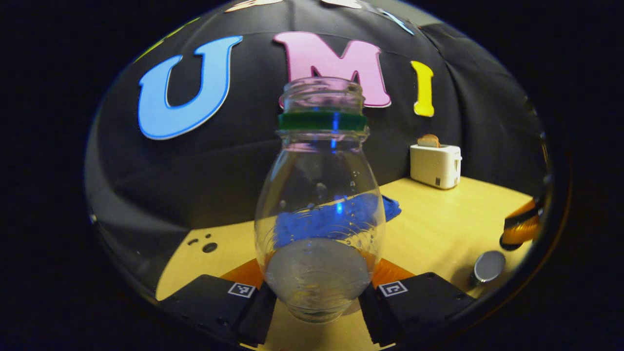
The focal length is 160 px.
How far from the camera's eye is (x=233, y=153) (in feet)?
1.196

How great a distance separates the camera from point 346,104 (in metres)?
0.061

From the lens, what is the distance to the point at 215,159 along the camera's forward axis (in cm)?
35.4

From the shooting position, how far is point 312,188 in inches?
2.42

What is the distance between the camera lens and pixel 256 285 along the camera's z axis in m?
0.068

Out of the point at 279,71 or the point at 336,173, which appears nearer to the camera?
the point at 336,173

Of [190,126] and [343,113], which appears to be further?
[190,126]

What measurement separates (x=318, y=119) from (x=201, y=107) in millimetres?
409

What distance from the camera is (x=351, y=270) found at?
0.061m

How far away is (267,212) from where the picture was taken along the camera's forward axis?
67 mm

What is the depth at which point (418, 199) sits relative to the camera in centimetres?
40.2

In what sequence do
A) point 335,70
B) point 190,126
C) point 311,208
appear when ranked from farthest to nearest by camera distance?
1. point 335,70
2. point 190,126
3. point 311,208

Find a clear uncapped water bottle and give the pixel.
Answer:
(320, 205)

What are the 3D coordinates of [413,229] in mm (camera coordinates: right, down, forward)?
(206, 123, 270)

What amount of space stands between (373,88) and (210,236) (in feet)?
2.243

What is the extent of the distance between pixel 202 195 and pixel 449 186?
801mm

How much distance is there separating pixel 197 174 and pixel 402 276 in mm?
485

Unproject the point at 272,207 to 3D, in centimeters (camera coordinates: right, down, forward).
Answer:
(-1.9, 1.4, 6.6)

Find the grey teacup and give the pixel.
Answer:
(488, 265)
